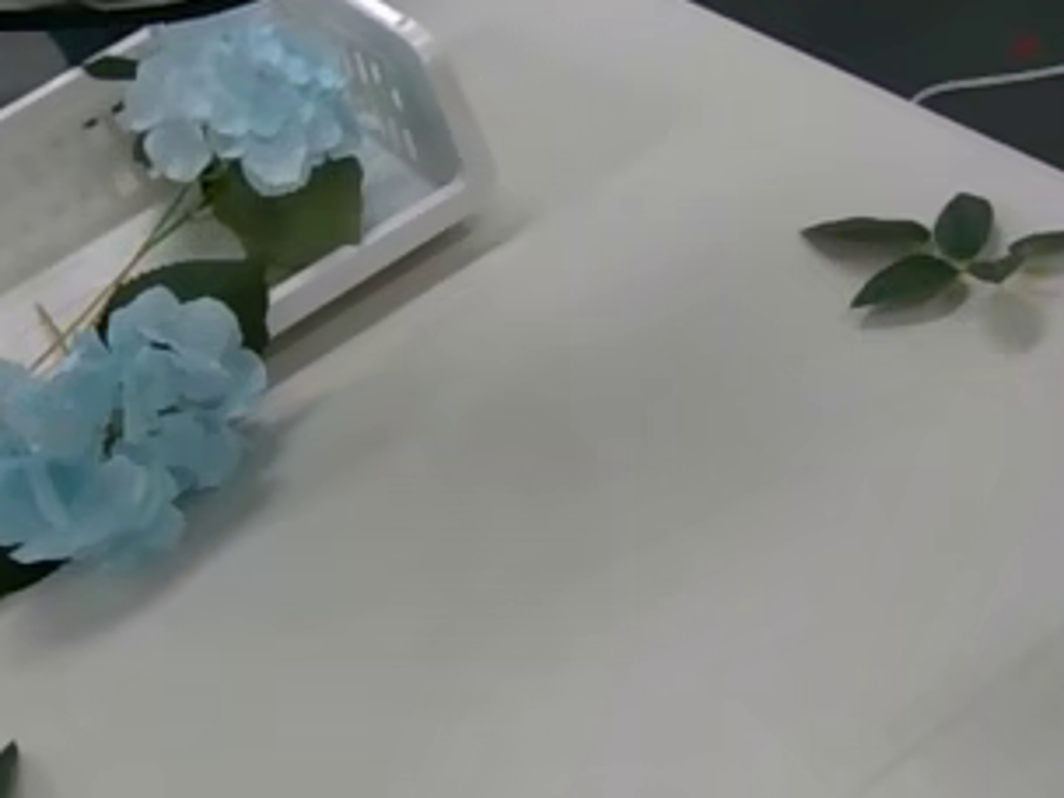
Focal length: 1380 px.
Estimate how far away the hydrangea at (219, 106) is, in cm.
79.5
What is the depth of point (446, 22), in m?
1.079
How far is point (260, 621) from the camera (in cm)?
68.5
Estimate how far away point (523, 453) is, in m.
0.713
